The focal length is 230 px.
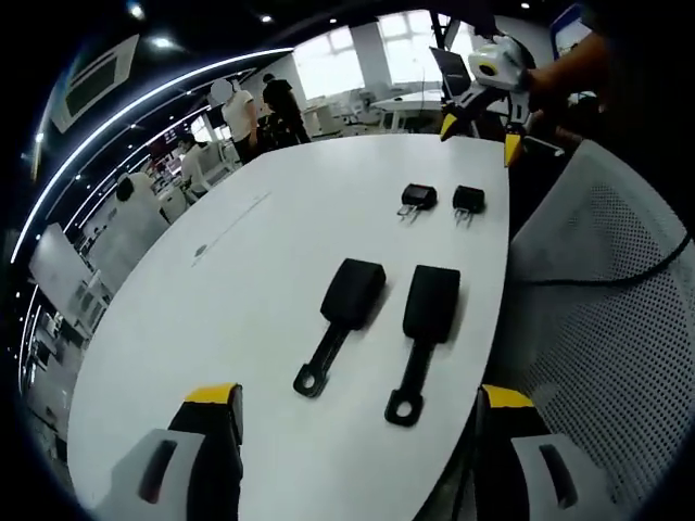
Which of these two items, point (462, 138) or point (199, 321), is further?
point (462, 138)

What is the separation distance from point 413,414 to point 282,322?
184mm

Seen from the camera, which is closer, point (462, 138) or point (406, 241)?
point (406, 241)

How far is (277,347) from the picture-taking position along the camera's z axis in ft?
0.815

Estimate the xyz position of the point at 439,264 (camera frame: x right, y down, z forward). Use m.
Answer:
(0.102, -0.014, 0.273)

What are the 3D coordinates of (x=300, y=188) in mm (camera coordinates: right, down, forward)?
(-142, -217, 532)

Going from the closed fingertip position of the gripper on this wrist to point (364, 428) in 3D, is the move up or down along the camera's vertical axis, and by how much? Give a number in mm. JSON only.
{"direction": "down", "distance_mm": 77}

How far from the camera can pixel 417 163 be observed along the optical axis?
1.595 ft

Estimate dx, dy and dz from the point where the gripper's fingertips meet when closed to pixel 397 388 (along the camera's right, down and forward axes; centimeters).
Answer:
(3.4, 4.4, 7.5)

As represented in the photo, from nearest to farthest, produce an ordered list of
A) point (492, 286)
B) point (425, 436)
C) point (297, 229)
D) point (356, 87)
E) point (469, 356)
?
point (425, 436) → point (469, 356) → point (492, 286) → point (297, 229) → point (356, 87)

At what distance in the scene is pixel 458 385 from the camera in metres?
0.177

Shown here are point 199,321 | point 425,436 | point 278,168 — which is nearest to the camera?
point 425,436

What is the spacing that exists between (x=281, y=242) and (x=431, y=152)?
441mm

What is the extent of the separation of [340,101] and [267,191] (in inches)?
155.97

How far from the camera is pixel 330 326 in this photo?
0.242 meters

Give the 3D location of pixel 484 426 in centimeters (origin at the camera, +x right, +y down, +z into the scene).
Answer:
(4.8, 5.6, 6.3)

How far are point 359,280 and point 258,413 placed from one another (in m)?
0.183

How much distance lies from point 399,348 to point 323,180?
1.490 ft

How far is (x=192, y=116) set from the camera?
123.52 inches

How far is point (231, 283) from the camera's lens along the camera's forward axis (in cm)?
34.8

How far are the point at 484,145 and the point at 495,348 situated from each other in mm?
593

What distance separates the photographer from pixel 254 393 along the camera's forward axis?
214mm

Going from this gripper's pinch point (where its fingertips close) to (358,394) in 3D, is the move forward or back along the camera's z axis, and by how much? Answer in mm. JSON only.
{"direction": "forward", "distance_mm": 79}

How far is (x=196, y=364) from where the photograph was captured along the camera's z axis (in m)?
0.254

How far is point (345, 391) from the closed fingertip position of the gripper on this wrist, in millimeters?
100

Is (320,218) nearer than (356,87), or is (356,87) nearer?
(320,218)

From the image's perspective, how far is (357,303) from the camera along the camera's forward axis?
0.231 m
